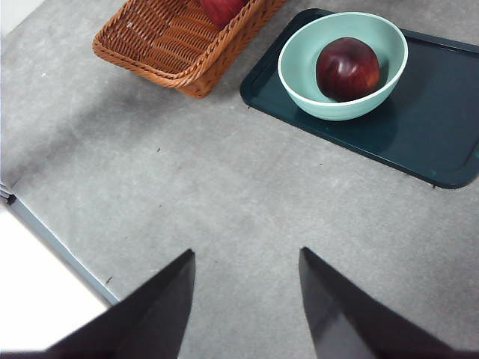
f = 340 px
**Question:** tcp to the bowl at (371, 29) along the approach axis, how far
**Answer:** 27.2 centimeters

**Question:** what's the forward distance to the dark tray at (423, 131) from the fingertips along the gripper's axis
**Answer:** 21.7 centimeters

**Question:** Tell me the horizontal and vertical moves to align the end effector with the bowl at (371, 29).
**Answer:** 12.8 centimeters to the right, 8.9 centimeters up

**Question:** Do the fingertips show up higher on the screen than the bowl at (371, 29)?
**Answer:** No

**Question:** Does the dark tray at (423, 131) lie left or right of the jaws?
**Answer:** Right

